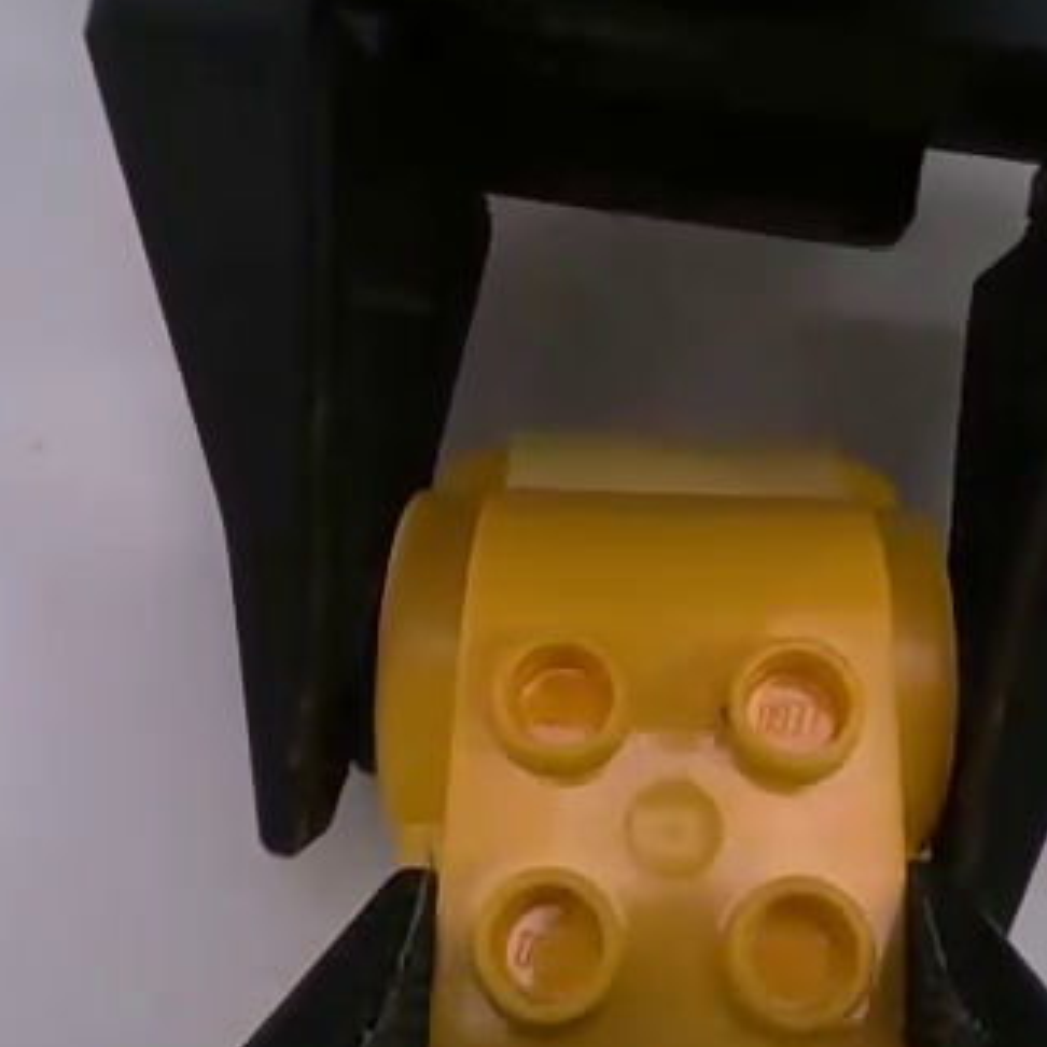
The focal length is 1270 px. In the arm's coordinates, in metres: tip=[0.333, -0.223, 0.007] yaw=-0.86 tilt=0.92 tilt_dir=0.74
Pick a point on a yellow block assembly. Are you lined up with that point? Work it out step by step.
Yellow block assembly: at (673, 803)
Where the gripper would land if it went straight down: (645, 945)
Offset right in the picture ≈ 0.002 m
Offset up in the picture ≈ 0.009 m
Picture right, in the arm's axes = (cos(yaw), sin(yaw)) = (cos(-0.86), sin(-0.86)) = (0.652, -0.758)
Picture up, in the arm's axes = (-sin(yaw), cos(yaw)) = (0.758, 0.652)
Move = offset right · picture right + offset up · picture up = 0.002 · (0.652, -0.758) + 0.009 · (0.758, 0.652) = (0.008, 0.004) m
Target = tip + move = (0.333, -0.223) + (0.008, 0.004) = (0.341, -0.219) m
Distance to move = √(0.008² + 0.004²) = 0.009 m
Lined up (within 0.02 m)? 0.009 < 0.02, so yes
